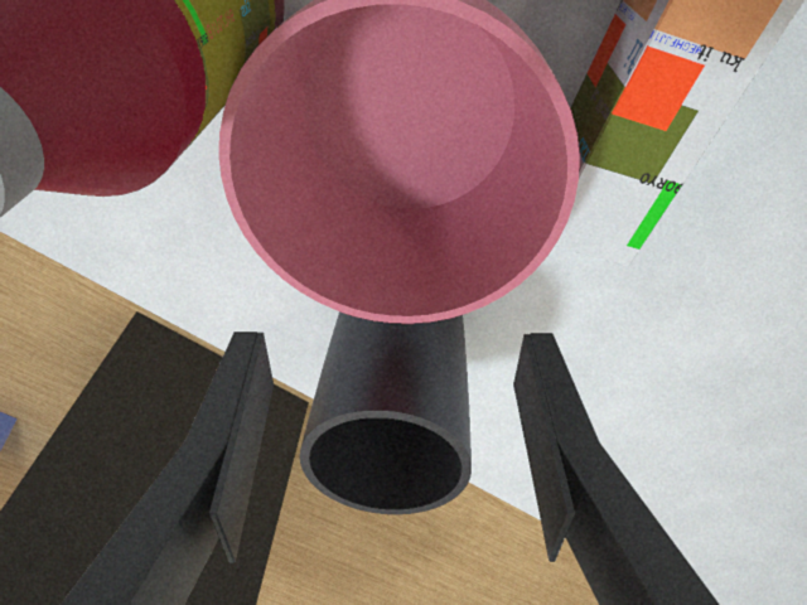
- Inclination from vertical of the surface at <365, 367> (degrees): 1°
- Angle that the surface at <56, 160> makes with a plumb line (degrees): 32°
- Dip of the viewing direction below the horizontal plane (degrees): 51°
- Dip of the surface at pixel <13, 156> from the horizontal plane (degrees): 90°
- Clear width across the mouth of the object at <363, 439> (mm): 66 millimeters
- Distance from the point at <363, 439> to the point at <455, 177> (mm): 139 millimeters
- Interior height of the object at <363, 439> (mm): 91 millimeters
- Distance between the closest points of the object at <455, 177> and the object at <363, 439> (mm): 23 millimeters
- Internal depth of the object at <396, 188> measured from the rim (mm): 66 millimeters
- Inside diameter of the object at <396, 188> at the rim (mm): 112 millimeters
